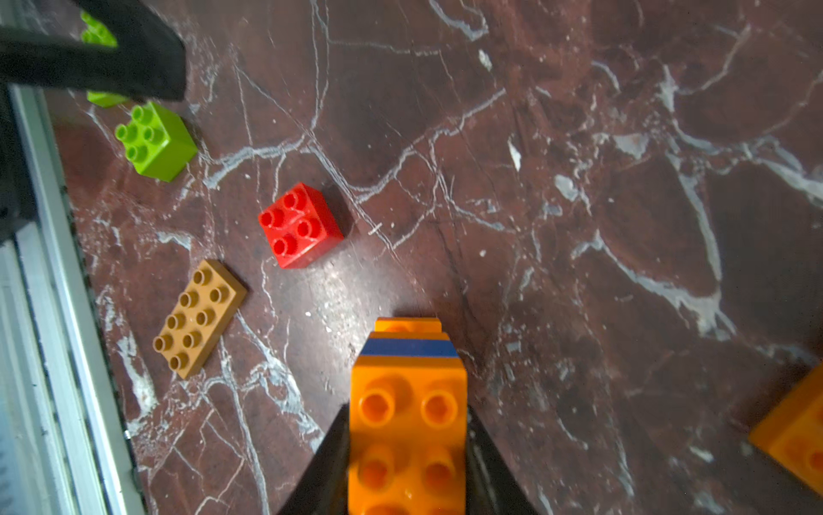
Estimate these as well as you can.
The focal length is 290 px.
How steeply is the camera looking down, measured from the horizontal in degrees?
77 deg
